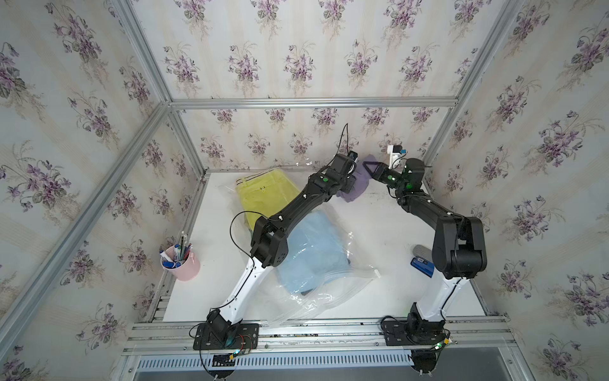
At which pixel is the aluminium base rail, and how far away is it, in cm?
(344, 345), 74.0 cm
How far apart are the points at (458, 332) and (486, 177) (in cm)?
55.7
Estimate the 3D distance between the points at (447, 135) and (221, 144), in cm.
108.0
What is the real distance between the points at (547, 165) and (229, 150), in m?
1.198
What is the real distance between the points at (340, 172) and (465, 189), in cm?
62.1
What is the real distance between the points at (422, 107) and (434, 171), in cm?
35.8
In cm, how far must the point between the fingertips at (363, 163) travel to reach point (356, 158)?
8.0
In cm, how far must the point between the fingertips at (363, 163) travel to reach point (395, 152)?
12.3
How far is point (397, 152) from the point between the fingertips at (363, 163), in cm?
13.0
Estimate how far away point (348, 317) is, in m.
0.774
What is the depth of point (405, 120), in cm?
106.7
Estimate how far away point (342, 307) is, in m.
0.808
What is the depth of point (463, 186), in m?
0.993
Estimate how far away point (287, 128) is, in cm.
109.1
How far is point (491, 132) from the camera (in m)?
0.840
